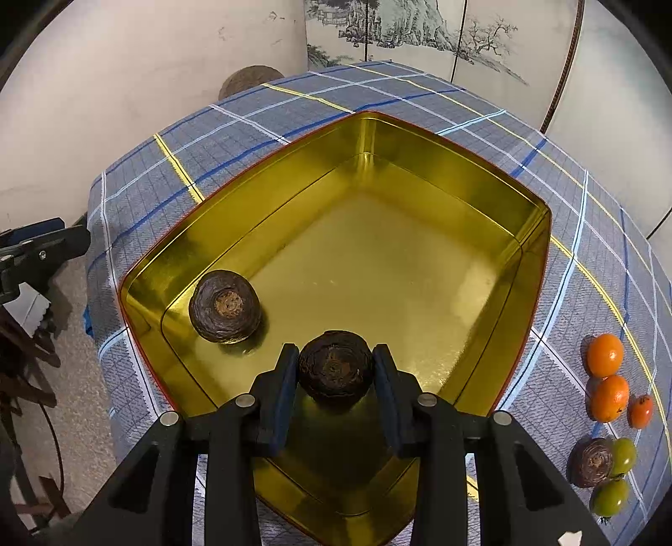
dark brown fruit in frame - YES
can see the gold tin - YES
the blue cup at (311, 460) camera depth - No blue cup in this image
dist the spot at (238, 308) to the spot at (191, 433) - 0.075 m
